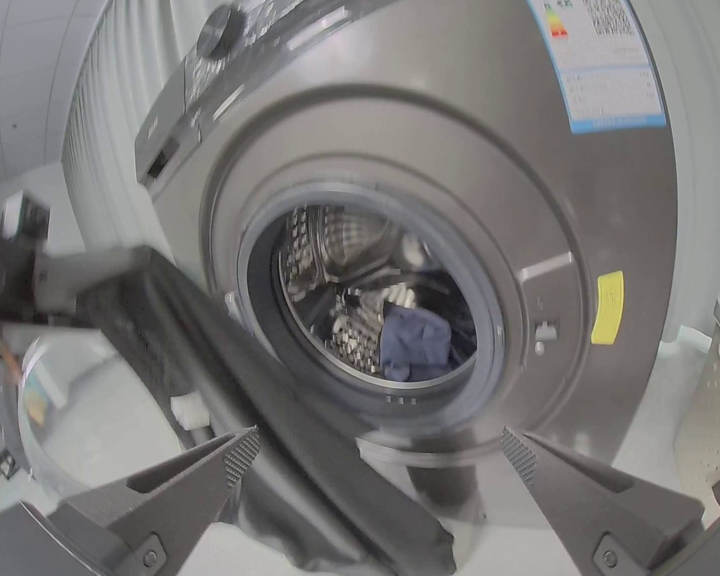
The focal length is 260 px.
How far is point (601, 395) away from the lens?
0.16 metres

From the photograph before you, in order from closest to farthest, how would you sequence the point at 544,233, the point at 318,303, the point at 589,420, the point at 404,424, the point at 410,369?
the point at 544,233
the point at 589,420
the point at 404,424
the point at 410,369
the point at 318,303

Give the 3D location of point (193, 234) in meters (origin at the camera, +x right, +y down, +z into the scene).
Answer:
(-0.232, -0.076, 0.328)

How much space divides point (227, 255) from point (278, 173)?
0.15 meters

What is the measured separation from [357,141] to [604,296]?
0.689 feet

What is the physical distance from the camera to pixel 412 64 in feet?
0.44

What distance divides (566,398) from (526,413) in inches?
1.72

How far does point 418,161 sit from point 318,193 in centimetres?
8.7

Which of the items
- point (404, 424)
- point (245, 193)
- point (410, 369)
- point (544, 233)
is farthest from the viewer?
point (410, 369)

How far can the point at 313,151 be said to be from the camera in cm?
20.3

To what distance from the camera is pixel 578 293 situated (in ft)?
0.48

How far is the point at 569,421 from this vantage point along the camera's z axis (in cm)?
18.5

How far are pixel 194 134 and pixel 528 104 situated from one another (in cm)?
31.3

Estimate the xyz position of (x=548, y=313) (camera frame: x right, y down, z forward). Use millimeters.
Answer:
(140, 18, 166)

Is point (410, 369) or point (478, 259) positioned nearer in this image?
point (478, 259)

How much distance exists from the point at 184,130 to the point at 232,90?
95 mm

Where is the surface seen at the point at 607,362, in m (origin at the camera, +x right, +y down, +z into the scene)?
(0.195, 0.057, 0.149)

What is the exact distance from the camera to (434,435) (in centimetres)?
28.2

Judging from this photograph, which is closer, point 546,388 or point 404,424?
point 546,388

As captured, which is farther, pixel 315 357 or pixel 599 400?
pixel 315 357

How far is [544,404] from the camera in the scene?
0.19 meters

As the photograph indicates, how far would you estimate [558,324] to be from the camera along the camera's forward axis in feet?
0.54

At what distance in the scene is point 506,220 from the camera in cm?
15.8
